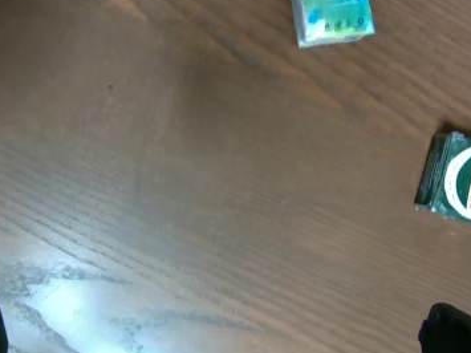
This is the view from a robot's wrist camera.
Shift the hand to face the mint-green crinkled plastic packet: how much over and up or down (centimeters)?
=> right 8.5; up 4.5
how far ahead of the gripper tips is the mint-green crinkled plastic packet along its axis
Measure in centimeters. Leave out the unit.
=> 25.1
